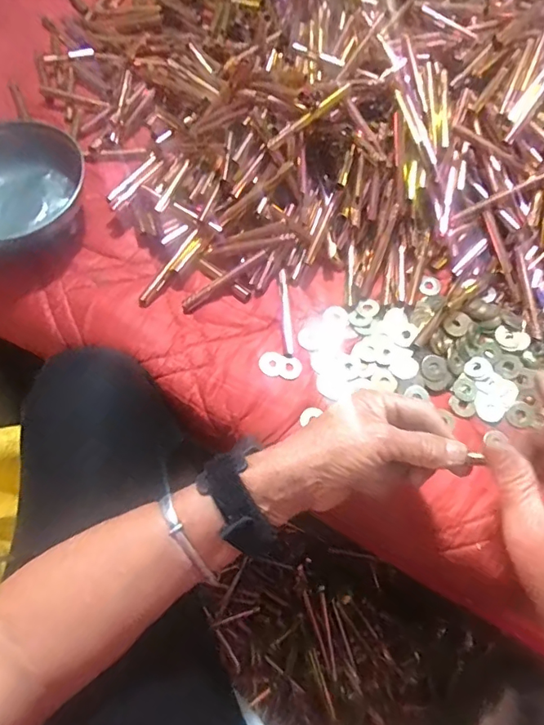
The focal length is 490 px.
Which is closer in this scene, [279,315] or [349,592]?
[279,315]

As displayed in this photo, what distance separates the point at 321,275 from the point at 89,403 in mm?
242

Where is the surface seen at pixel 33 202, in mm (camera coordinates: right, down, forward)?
(-243, -163, 503)

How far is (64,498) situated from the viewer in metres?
0.433

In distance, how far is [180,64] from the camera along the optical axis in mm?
523

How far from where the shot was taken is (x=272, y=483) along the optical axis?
1.018 feet

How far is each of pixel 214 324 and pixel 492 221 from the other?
27.6cm

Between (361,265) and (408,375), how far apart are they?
0.372ft

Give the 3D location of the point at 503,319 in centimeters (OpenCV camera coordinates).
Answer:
(20.6, -3.8, 44.0)

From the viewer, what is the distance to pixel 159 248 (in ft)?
1.552

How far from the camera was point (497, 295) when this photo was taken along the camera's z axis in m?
0.467

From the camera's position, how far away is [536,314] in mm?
443

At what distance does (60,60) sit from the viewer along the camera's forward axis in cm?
57.9

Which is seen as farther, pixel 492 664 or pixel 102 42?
pixel 492 664

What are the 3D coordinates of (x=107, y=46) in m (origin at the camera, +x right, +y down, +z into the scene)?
(-0.194, -0.372, 0.580)

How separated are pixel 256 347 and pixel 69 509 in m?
0.219

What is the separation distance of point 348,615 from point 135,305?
0.488 m

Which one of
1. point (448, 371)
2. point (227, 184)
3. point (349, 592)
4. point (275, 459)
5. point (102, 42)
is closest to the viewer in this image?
point (275, 459)

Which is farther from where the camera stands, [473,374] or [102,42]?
[102,42]

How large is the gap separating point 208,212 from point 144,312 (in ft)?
0.374

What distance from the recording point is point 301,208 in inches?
18.63

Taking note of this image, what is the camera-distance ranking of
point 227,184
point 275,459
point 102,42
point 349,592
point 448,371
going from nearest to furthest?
point 275,459, point 448,371, point 227,184, point 102,42, point 349,592

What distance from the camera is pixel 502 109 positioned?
0.455 m
